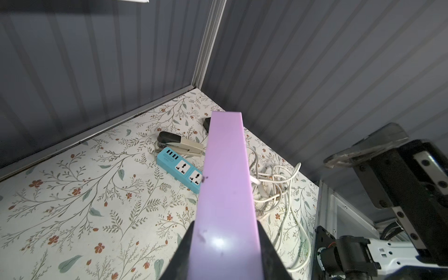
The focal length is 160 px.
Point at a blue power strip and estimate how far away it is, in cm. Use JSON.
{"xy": [176, 165], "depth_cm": 45.4}
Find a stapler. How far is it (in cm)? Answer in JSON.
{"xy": [185, 147], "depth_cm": 49.9}
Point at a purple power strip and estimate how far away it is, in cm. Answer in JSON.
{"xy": [224, 249], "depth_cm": 6.6}
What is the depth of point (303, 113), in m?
0.605
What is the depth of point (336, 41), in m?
0.462
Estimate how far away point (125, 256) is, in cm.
32.7
